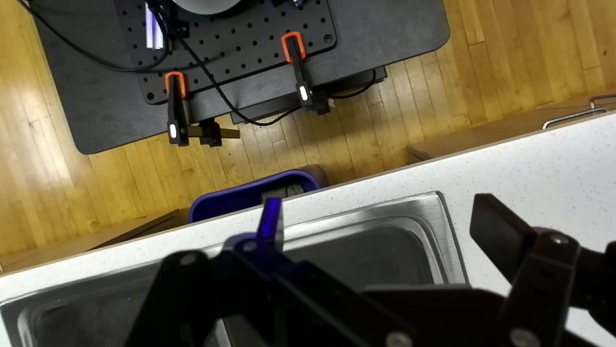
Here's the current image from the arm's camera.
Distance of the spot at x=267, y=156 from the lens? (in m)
1.53 m
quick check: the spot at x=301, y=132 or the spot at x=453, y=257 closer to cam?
the spot at x=453, y=257
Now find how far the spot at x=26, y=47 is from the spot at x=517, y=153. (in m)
2.05 m
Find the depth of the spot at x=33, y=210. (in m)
1.74 m
